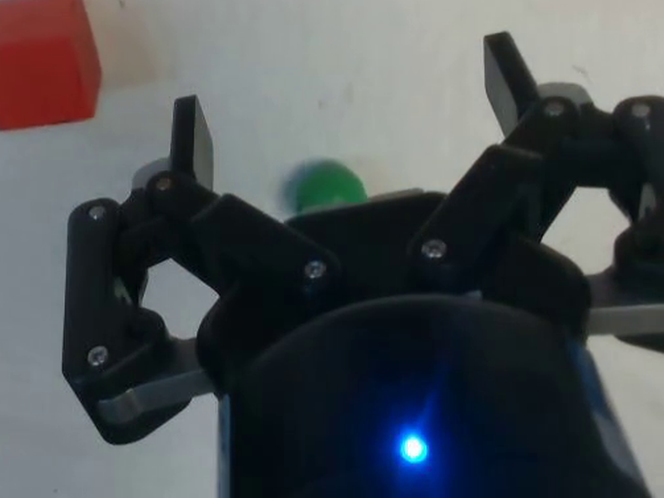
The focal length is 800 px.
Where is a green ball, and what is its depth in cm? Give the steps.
Location: (325, 184)
Edge pixels: (294, 190), (359, 178)
Size in pixels = sqrt((359 - 294)**2 + (190 - 178)**2) = 66 px
Physical size ~ 3.9 cm
Depth = focal length * physical size / size in pixels = 800 * 3.9 / 66 = 47.3 cm
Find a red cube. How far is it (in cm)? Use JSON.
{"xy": [32, 52], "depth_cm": 37.2}
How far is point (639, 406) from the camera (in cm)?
65.5
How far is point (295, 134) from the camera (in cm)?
47.0
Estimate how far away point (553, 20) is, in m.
0.433
